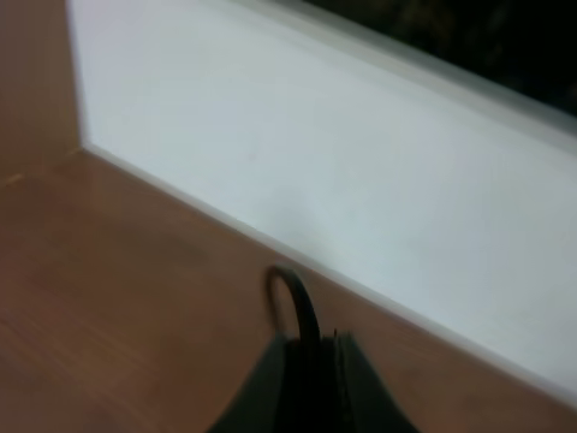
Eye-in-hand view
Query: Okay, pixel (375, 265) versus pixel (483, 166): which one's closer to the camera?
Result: Should be pixel (483, 166).
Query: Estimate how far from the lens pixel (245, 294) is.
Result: I'd say 624 millimeters.
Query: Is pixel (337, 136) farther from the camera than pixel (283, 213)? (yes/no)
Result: No
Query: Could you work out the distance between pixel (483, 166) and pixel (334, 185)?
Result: I get 209 millimeters.
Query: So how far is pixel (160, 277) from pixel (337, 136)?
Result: Around 341 millimeters, point to point.
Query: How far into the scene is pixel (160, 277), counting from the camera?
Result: 613 millimeters.
